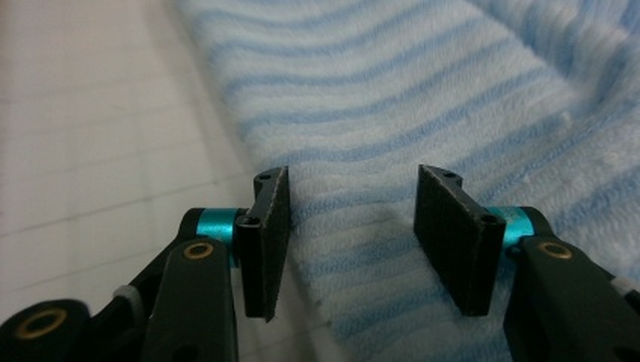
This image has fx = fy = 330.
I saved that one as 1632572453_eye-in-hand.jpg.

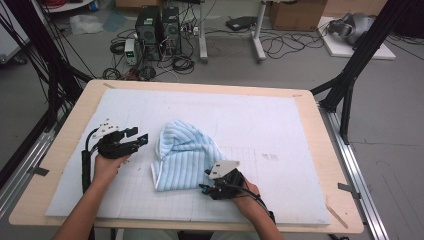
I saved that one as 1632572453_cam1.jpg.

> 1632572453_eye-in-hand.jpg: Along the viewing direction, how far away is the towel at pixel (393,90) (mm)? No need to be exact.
About 155 millimetres from the camera.
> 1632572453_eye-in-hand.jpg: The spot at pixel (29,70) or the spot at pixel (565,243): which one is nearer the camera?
It looks like the spot at pixel (565,243) is nearer.
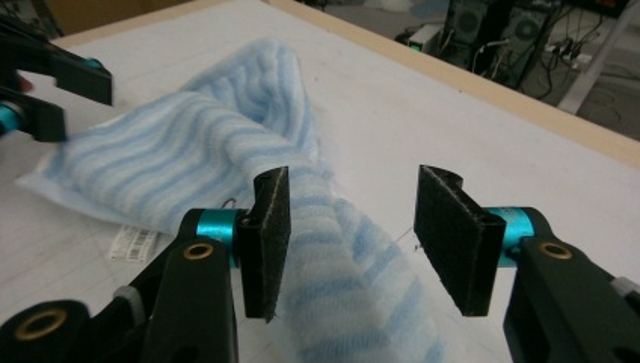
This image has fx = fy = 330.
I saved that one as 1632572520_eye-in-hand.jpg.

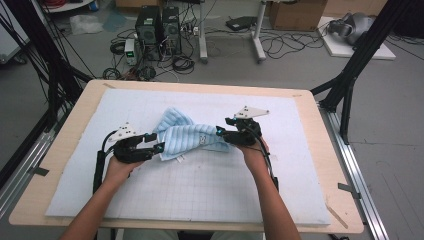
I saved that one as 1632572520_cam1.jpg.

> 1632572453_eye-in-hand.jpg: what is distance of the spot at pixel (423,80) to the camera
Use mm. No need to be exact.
Somewhere near 158 millimetres.
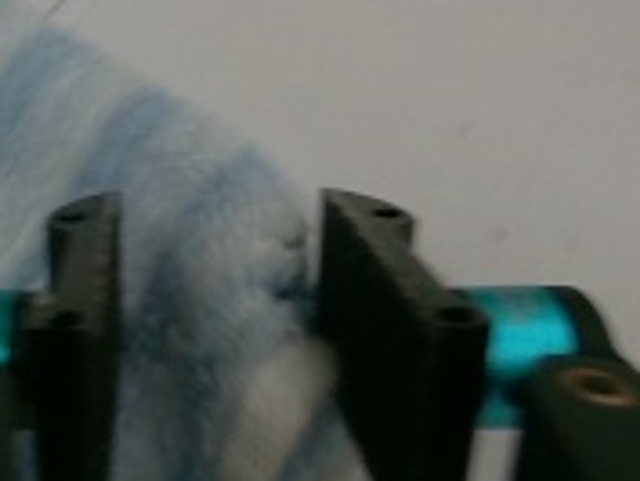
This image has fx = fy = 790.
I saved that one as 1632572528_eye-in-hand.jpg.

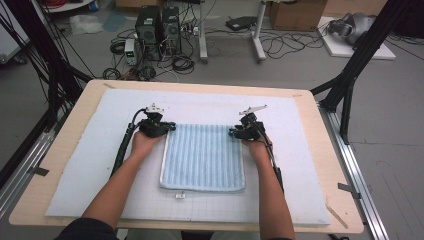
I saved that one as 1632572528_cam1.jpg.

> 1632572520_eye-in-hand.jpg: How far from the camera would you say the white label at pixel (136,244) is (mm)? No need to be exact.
About 211 millimetres from the camera.
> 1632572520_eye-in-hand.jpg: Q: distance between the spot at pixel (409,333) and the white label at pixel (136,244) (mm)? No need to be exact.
Approximately 174 millimetres.
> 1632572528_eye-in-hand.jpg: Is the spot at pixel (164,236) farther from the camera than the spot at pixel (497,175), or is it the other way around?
The spot at pixel (497,175), it's more distant.
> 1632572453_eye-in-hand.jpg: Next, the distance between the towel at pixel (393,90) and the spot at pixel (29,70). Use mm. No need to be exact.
Roughly 162 millimetres in a straight line.
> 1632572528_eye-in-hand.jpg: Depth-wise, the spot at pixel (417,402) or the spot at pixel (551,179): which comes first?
Pretty sure it's the spot at pixel (417,402).
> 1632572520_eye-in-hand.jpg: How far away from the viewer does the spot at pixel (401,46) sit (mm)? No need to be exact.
Its depth is about 403 millimetres.
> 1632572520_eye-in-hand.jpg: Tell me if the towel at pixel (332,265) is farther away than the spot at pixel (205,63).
No
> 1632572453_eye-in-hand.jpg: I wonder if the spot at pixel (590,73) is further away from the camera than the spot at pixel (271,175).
Yes
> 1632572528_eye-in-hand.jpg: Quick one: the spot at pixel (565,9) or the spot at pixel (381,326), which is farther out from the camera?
The spot at pixel (565,9) is the farther one.
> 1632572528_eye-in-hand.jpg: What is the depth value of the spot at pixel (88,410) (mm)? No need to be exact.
Somewhere near 70 millimetres.
